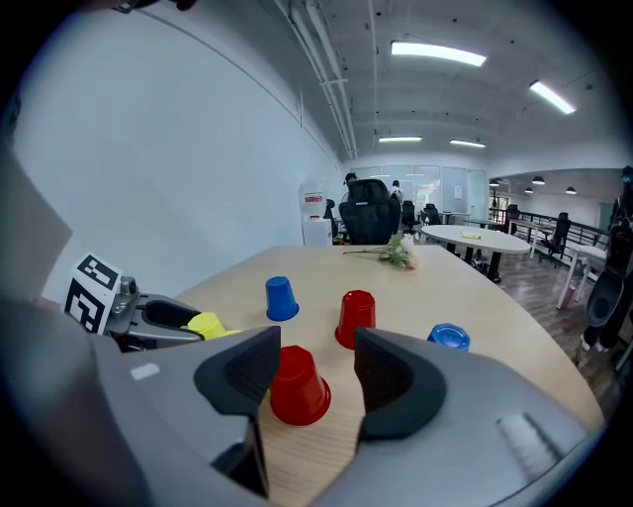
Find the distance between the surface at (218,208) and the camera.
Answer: roughly 69.3 cm
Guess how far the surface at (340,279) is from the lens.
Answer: roughly 44.3 cm
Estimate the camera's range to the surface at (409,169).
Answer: roughly 397.4 cm
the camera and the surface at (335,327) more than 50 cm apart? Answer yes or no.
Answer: no
